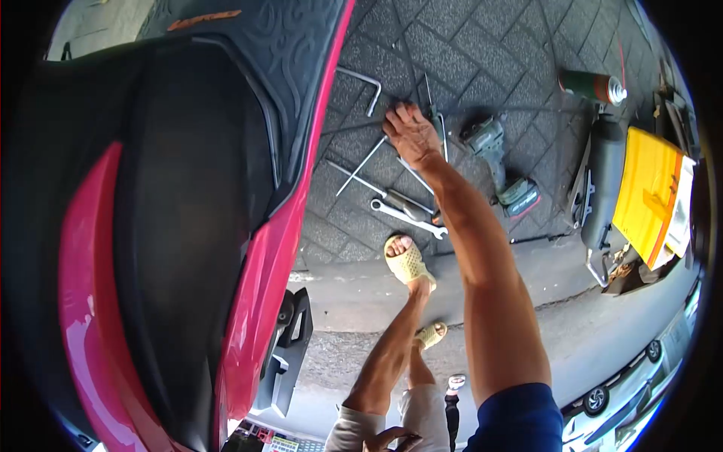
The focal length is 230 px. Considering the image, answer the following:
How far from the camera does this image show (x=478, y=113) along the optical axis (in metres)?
0.450

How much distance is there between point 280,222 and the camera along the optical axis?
225mm

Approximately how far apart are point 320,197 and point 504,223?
0.537m

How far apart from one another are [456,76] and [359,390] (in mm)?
693

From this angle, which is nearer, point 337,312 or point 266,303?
point 266,303

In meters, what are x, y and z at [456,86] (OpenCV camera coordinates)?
(0.230, -0.299, 0.427)

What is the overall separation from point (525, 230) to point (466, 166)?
0.304 metres

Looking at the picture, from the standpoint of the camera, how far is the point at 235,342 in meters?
0.183

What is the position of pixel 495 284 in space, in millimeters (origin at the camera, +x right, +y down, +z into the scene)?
(143, 68, 199)

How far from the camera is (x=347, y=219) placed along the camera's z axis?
2.142 ft

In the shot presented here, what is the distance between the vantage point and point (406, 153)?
0.435 m

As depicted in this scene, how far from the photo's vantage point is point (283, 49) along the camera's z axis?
0.189 meters

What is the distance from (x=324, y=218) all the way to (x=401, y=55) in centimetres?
47.4

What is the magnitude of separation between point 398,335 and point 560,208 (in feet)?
2.039

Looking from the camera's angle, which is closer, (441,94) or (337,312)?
(441,94)

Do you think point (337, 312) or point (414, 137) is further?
point (337, 312)

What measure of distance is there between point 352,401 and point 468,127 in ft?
2.100

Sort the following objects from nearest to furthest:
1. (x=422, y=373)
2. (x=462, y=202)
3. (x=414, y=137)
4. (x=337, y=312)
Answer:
1. (x=462, y=202)
2. (x=414, y=137)
3. (x=422, y=373)
4. (x=337, y=312)

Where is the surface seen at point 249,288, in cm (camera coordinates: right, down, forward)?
(-10.0, 6.7, 19.8)

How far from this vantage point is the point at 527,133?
443mm

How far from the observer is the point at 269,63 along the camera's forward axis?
19.4 centimetres

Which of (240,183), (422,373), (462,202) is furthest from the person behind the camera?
(422,373)

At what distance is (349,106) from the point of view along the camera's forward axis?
1.623 feet
